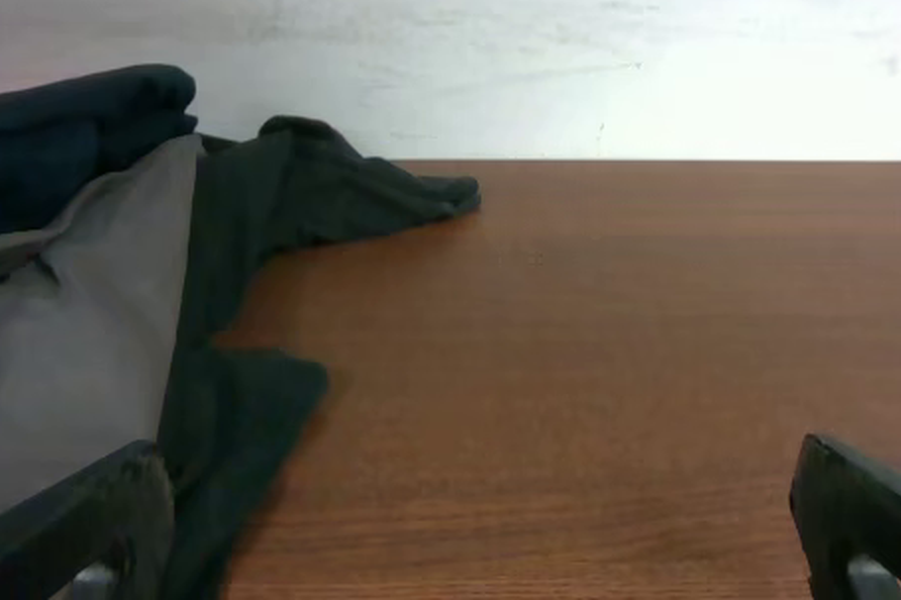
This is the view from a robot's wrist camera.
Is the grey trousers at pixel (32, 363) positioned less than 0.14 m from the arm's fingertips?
No.

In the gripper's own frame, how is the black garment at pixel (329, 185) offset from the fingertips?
Left: 0.113 m, down: 0.091 m and forward: 0.359 m.

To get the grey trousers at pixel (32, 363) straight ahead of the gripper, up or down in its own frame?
Down.

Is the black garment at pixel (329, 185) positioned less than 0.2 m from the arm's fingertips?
No.

